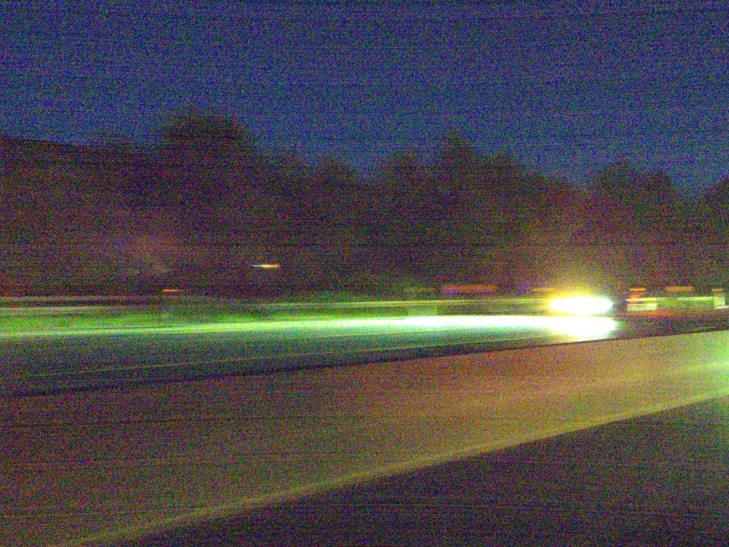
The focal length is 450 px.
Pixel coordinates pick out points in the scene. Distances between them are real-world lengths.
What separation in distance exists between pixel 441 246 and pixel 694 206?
1783 inches

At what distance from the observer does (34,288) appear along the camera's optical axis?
64.9 feet

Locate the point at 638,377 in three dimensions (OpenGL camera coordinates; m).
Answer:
(3.26, -1.18, -5.24)

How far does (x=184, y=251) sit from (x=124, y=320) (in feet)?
20.2

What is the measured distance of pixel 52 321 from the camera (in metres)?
18.1

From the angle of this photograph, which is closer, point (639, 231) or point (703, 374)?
point (703, 374)

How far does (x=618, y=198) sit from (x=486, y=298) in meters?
31.0

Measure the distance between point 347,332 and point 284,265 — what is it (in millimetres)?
14132

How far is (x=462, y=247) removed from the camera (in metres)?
33.9

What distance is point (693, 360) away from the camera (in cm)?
597

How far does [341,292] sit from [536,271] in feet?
65.2

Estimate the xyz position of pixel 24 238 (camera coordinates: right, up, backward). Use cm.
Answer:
(-1571, 157, -2121)

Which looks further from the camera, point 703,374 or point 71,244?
point 71,244

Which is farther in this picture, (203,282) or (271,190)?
(271,190)

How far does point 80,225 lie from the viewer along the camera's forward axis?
73.1ft

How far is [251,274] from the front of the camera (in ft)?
82.3

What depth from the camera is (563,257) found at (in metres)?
36.9

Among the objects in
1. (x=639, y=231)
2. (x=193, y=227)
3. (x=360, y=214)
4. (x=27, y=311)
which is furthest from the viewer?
(x=639, y=231)

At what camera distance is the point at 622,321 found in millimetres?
17930

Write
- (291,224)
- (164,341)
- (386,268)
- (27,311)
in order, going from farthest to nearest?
(386,268) → (291,224) → (27,311) → (164,341)

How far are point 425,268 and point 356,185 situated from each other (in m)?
8.43

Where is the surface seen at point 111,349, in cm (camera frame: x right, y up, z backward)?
(-567, -164, -1023)

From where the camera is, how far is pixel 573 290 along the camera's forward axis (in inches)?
1548
